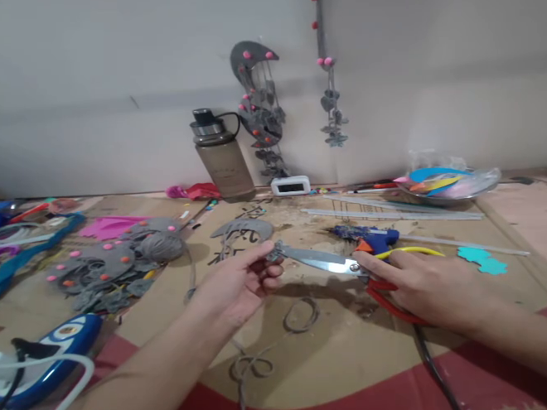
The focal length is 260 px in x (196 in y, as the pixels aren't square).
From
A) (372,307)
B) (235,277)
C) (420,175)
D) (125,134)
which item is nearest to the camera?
(235,277)

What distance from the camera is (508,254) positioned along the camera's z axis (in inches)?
12.94

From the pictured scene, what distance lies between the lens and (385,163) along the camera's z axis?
529 mm

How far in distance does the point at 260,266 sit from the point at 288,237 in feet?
0.438

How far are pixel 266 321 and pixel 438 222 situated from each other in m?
0.338

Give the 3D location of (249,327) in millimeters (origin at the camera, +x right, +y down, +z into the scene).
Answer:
(-27, 192, 307)

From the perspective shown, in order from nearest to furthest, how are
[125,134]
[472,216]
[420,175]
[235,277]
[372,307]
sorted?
[235,277] < [372,307] < [472,216] < [420,175] < [125,134]

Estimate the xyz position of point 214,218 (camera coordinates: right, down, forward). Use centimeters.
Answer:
(-11.8, 3.9, 56.1)

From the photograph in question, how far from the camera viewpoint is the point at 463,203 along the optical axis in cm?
44.3

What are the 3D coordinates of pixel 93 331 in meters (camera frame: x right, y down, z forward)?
(-0.224, 0.212, 0.352)

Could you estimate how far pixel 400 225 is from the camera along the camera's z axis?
1.400 feet

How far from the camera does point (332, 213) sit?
19.56 inches

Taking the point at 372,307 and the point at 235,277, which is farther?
the point at 372,307

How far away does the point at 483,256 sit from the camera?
0.332m

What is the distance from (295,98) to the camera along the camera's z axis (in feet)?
1.595

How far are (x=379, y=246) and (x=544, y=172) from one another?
48.1 centimetres

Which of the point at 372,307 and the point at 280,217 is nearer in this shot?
the point at 372,307

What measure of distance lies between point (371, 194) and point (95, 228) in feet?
1.911

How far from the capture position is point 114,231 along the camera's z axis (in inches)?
22.24

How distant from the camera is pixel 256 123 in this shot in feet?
1.604

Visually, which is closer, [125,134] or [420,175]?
[420,175]

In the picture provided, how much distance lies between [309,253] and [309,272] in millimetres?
87

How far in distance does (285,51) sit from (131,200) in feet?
1.830
